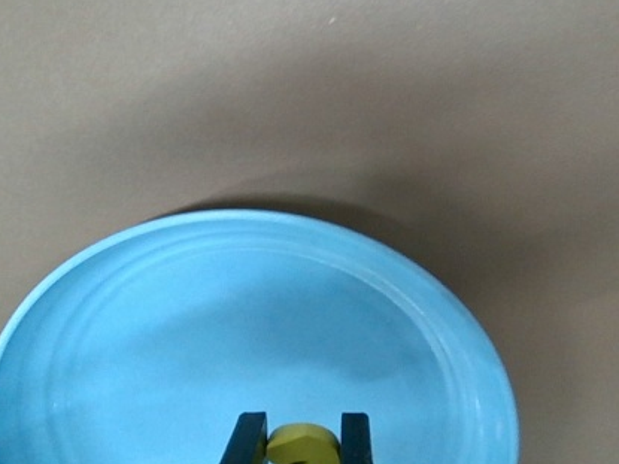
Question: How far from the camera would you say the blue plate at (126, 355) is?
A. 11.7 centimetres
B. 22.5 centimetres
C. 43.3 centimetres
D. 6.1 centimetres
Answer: B. 22.5 centimetres

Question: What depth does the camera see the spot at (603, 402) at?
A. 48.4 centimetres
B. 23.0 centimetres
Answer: B. 23.0 centimetres

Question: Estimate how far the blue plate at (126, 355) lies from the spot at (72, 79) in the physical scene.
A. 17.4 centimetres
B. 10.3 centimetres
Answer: B. 10.3 centimetres

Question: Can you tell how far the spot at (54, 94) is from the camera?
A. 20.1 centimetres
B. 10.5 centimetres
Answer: A. 20.1 centimetres

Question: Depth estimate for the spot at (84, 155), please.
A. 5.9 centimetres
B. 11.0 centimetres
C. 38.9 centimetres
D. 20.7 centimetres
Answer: D. 20.7 centimetres

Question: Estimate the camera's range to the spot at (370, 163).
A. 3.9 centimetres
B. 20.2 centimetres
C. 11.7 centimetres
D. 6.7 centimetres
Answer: B. 20.2 centimetres

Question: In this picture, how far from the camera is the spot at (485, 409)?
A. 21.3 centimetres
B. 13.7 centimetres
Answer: A. 21.3 centimetres

